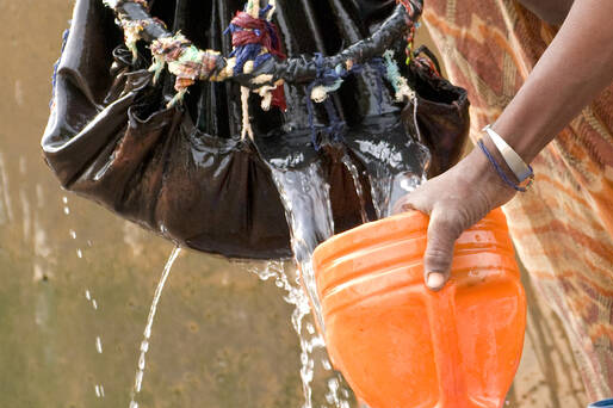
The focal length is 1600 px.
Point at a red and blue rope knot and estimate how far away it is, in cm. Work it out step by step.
Pixel: (257, 47)
Opposite edges: (243, 12), (282, 110)
Apparent size = √((282 - 243)² + (110 - 12)²) = 105 px
Physical size ≈ 9.6 cm
Distance = focal length × physical size / apparent size = 1600 × 9.6 / 105 = 146.3 cm
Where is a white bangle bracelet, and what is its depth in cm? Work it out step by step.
Pixel: (509, 156)
Opposite edges: (484, 125), (528, 178)
Apparent size = √((528 - 484)² + (178 - 125)²) = 69 px
Physical size ≈ 5.9 cm
Distance = focal length × physical size / apparent size = 1600 × 5.9 / 69 = 136.8 cm
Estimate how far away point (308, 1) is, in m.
1.511
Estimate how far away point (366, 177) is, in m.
1.544
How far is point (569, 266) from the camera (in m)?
1.962
